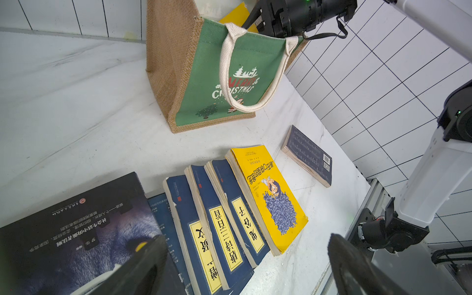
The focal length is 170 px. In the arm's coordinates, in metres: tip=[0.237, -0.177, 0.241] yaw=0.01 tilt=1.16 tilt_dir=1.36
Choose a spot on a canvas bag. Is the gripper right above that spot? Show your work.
Canvas bag: at (204, 77)
Where the gripper would land: (183, 264)
Offset right in the picture: about -0.037 m, ignoring height (the point only appears right of the landing spot because of the viewpoint)
Offset up in the picture: about 0.237 m
Picture right, in the arm's axes = (cos(yaw), sin(yaw)) = (cos(0.01), sin(0.01)) = (1.000, 0.010)
Picture up, in the arm's axes = (-sin(yaw), cos(yaw)) = (-0.010, 1.000)
Move = offset right * picture right + offset up * picture up = -0.037 * (1.000, 0.010) + 0.237 * (-0.010, 1.000) = (-0.039, 0.237) m
Goal = tip + move = (0.237, -0.177) + (-0.039, 0.237) = (0.198, 0.060) m
Length of the move = sqrt((-0.039)^2 + 0.237^2) = 0.240 m
Lined up (within 0.02 m)? 0.240 >= 0.02, so no
